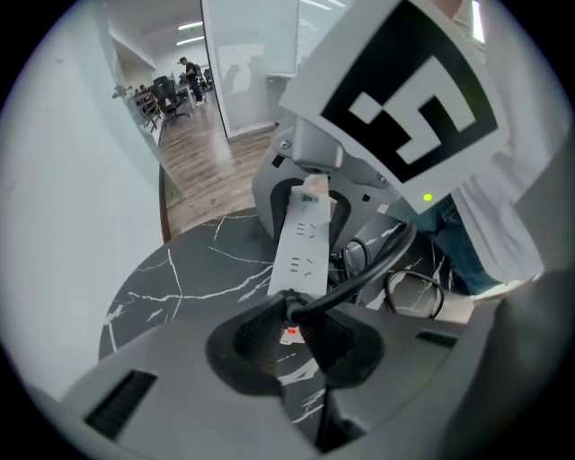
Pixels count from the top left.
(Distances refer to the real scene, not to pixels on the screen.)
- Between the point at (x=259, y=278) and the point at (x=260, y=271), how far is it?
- approximately 0.3 inches
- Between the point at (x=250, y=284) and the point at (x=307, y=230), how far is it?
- approximately 3.6 inches
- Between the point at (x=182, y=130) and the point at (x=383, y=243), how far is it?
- approximately 131.3 inches
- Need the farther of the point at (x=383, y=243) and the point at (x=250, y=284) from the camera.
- the point at (x=383, y=243)
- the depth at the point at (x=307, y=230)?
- approximately 5.9 inches
